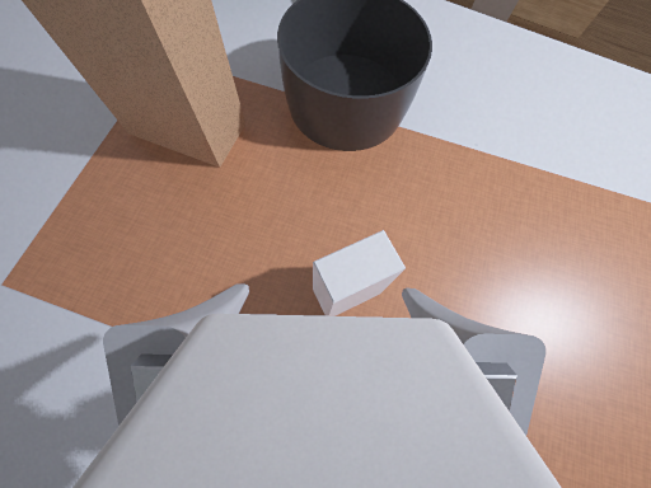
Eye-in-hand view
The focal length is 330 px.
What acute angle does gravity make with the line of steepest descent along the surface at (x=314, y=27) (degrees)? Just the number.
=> 2
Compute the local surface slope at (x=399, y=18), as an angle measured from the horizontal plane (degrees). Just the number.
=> 89
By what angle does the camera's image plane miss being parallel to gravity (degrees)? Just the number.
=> 70
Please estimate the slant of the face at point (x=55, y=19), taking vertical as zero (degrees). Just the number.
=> 0
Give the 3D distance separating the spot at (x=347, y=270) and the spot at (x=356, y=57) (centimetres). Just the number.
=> 26.1
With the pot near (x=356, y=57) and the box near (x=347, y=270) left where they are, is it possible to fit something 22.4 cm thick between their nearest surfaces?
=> no
